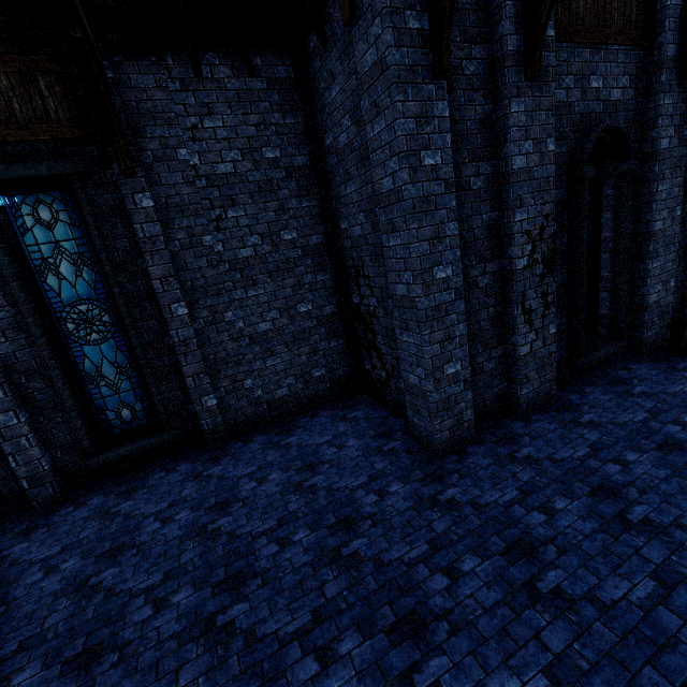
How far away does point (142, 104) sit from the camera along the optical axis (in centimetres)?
576

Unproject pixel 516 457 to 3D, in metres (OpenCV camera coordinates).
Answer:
(2.65, 1.75, 5.25)

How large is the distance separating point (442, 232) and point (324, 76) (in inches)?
148

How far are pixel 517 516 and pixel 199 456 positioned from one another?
5.77 metres

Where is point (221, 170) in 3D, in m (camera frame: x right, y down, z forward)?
(-2.28, -3.24, 6.43)

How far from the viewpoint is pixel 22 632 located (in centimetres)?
397

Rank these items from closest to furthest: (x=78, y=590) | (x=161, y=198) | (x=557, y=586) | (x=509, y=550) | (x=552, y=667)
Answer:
(x=552, y=667)
(x=557, y=586)
(x=509, y=550)
(x=78, y=590)
(x=161, y=198)

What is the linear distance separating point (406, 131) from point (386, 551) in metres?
5.14

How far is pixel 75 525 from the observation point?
5621 millimetres

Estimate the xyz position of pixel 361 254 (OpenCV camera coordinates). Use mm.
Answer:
(342, -1712, 6641)

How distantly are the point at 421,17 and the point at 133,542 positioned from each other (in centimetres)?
792

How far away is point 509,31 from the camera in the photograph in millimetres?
4625

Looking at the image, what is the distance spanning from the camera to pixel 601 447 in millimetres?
5133

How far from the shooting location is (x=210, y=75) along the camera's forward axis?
608 cm

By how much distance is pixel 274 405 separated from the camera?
774cm

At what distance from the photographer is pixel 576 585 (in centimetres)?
337

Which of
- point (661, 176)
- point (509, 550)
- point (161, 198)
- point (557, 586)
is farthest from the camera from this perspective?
point (661, 176)

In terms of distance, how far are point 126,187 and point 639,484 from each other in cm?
880

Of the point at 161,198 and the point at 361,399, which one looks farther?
the point at 361,399

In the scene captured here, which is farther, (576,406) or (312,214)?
(312,214)

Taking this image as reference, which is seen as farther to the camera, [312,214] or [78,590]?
[312,214]

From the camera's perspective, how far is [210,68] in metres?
6.06

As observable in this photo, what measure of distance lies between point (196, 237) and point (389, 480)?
5.49 m
